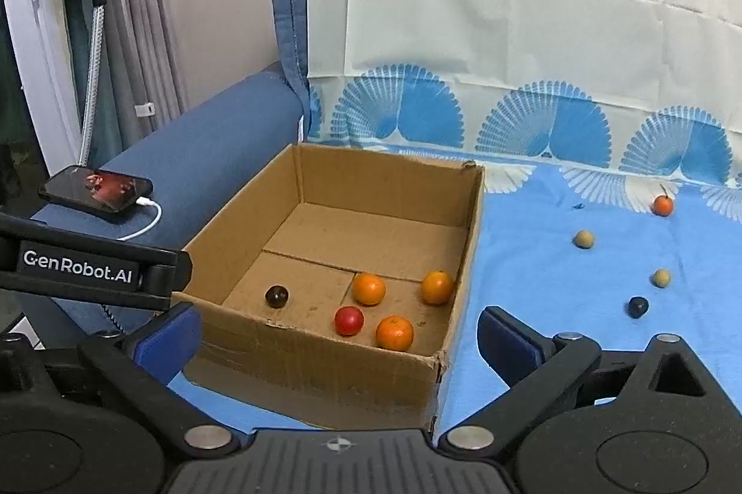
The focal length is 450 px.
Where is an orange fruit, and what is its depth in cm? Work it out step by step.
Pixel: (396, 333)
Edges: (376, 333), (413, 333)
Apparent span = 413 - 376 = 37 px
True span ~ 3.7 cm
Depth = focal length * true span / apparent span = 450 * 3.7 / 37 = 45.0 cm
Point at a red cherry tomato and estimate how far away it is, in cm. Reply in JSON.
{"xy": [349, 317], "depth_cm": 45.7}
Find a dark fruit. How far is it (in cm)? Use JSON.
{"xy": [277, 296], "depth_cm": 49.9}
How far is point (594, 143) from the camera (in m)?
0.753
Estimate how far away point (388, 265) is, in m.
0.567
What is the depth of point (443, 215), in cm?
62.5
